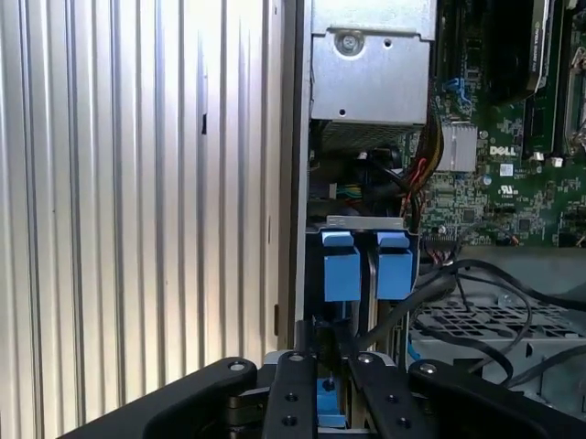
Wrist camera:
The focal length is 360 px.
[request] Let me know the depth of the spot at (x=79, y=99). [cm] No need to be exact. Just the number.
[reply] 33
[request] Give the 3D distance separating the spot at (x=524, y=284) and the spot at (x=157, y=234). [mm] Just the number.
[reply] 361
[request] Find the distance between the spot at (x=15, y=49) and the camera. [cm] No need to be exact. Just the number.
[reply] 32
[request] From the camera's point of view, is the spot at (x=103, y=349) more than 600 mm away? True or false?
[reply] False
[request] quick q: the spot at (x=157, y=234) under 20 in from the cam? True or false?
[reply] True
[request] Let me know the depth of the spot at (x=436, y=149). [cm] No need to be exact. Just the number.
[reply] 27
